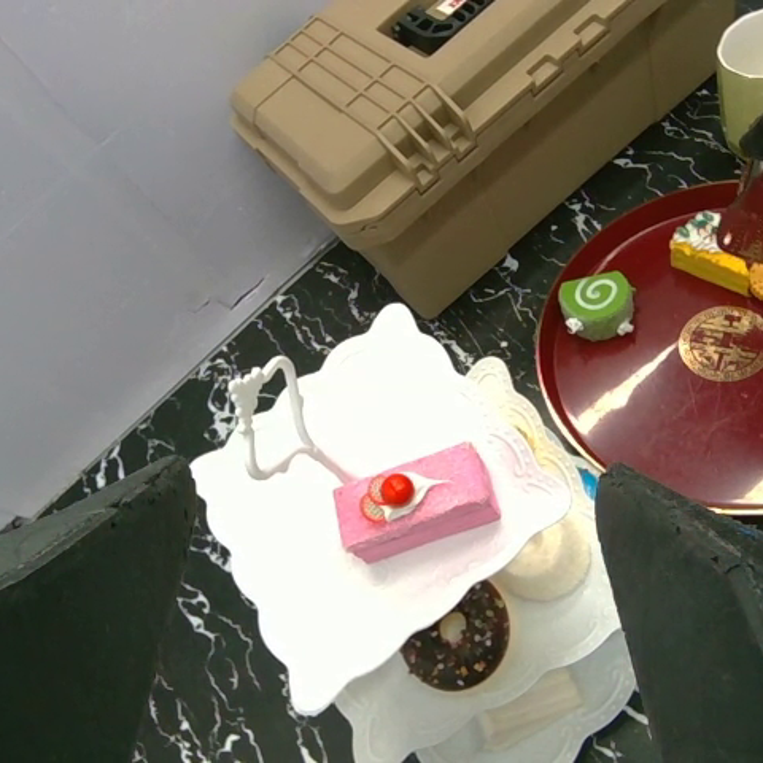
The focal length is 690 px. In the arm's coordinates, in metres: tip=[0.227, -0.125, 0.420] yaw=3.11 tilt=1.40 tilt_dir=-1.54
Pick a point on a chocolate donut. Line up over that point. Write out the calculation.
Chocolate donut: pixel (457, 650)
Where the gripper would land: (575, 648)
Gap right in the picture ≈ -0.063 m
Gap up in the picture ≈ 0.001 m
Picture right, in the arm's axes = (cos(yaw), sin(yaw)) = (cos(3.11), sin(3.11)) = (-1.000, 0.032)
Picture up, in the arm's axes = (-sin(yaw), cos(yaw)) = (-0.032, -1.000)
Move = gap right · picture right + gap up · picture up = -0.063 · (-1.000, 0.032) + 0.001 · (-0.032, -1.000) = (0.063, -0.003) m
New position = tip + move = (0.227, -0.125) + (0.063, -0.003) = (0.290, -0.128) m
Distance to move = √(0.063² + (-0.003)²) = 0.063 m
Lined up to begin with (within 0.02 m)? 0.063 ≥ 0.02, so no
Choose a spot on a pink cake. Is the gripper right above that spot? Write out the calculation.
Pink cake: pixel (423, 501)
Where the gripper would land: (575, 648)
Gap right in the picture ≈ -0.037 m
Gap up in the picture ≈ 0.042 m
Picture right, in the arm's axes = (cos(yaw), sin(yaw)) = (cos(3.11), sin(3.11)) = (-1.000, 0.032)
Picture up, in the arm's axes = (-sin(yaw), cos(yaw)) = (-0.032, -1.000)
Move = gap right · picture right + gap up · picture up = -0.037 · (-1.000, 0.032) + 0.042 · (-0.032, -1.000) = (0.036, -0.043) m
New position = tip + move = (0.227, -0.125) + (0.036, -0.043) = (0.263, -0.168) m
Distance to move = √(0.036² + (-0.043)²) = 0.056 m
Lined up (within 0.02 m)? 0.056 ≥ 0.02, so no
